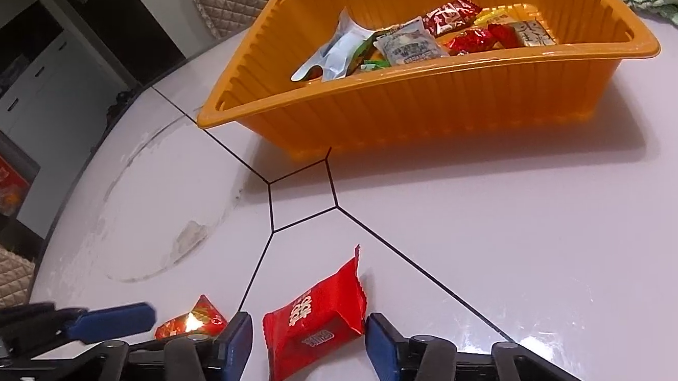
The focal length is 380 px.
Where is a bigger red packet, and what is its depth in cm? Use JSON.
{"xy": [324, 317], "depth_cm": 16.0}
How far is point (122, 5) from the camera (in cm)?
233.3
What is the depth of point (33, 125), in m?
1.86
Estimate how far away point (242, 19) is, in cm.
100.3
